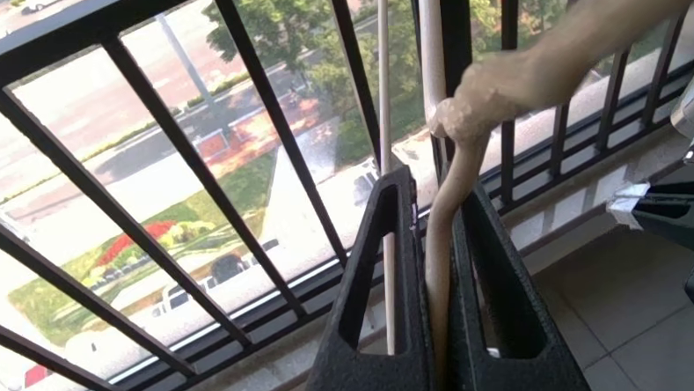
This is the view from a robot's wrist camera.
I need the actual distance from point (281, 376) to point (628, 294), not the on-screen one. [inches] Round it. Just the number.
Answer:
31
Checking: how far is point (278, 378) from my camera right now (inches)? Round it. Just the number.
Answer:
40
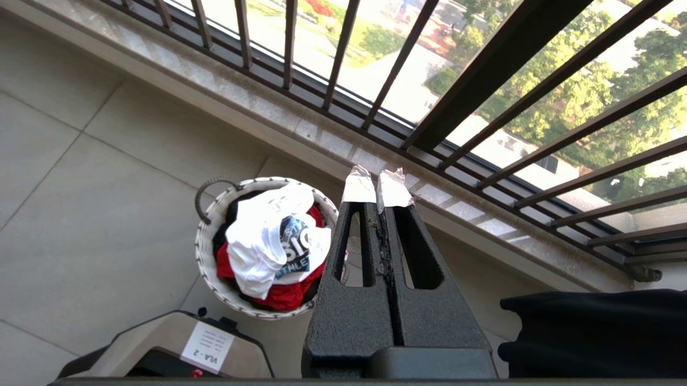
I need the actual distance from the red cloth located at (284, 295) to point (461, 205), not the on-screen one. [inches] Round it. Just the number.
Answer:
20
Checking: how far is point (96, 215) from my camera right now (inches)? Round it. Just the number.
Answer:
39
